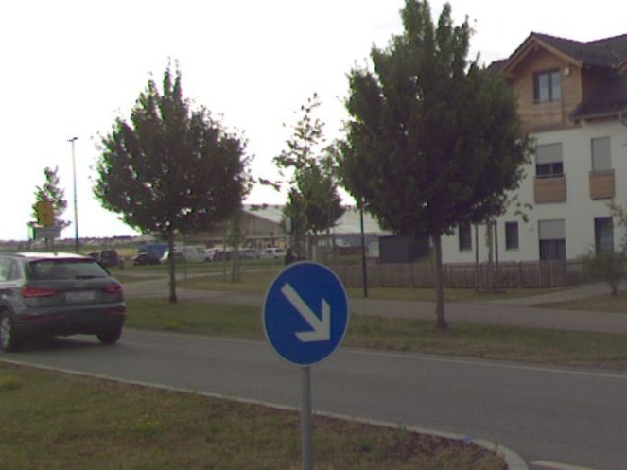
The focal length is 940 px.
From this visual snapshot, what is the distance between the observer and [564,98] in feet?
114

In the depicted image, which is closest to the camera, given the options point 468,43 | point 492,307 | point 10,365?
point 10,365

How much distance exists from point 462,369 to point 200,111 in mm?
19339

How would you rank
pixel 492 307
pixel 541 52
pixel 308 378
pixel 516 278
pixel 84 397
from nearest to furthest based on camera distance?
pixel 84 397
pixel 308 378
pixel 492 307
pixel 516 278
pixel 541 52

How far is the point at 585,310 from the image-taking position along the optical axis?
23016 mm

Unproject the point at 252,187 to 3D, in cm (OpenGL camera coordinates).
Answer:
(-177, 141, -3005)

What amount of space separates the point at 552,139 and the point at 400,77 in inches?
683

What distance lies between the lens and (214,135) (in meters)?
29.3

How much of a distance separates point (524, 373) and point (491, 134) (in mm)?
9145

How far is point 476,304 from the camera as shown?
25549 mm

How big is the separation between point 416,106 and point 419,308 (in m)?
8.55

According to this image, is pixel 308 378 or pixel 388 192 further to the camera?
pixel 388 192

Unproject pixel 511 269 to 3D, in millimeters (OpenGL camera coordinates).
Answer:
(6770, -1167, -31991)

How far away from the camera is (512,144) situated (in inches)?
787

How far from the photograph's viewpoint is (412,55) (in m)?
20.0

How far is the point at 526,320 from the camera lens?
70.5 feet

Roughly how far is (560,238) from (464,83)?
56.0 feet

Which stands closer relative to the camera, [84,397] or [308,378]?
[84,397]

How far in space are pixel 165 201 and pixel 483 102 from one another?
1320 centimetres

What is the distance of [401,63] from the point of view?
64.3 feet

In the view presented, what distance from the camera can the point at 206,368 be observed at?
42.1ft

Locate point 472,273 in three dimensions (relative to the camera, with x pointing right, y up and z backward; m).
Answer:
(5.69, -1.35, -33.61)
